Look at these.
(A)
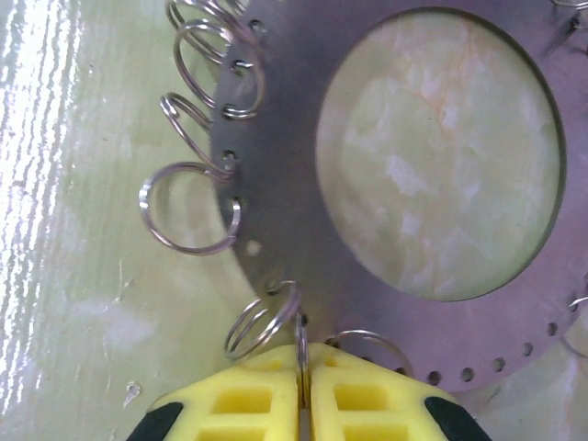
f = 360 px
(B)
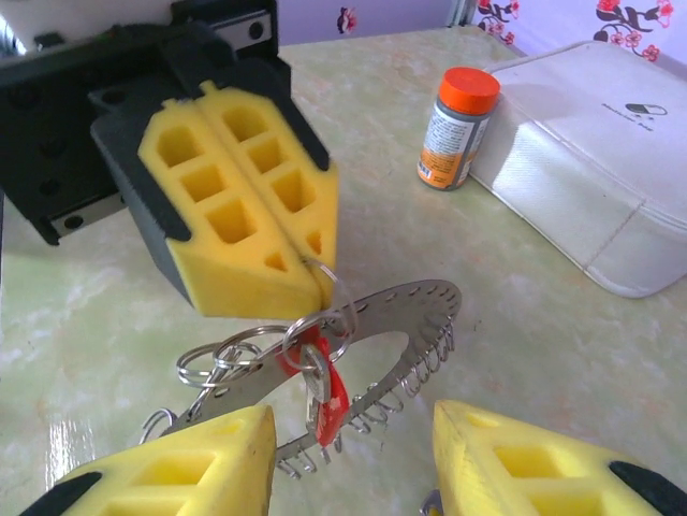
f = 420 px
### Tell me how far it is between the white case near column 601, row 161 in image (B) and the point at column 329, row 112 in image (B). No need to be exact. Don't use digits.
thirty centimetres

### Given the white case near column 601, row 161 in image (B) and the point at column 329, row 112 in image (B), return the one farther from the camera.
the point at column 329, row 112 in image (B)

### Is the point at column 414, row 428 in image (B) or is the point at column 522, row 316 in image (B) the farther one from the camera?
the point at column 522, row 316 in image (B)

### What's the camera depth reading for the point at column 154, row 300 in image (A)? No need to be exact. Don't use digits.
nine centimetres

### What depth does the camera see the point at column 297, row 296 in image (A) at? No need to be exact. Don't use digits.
nine centimetres

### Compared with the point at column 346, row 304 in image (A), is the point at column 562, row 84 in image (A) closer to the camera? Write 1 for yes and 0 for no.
0

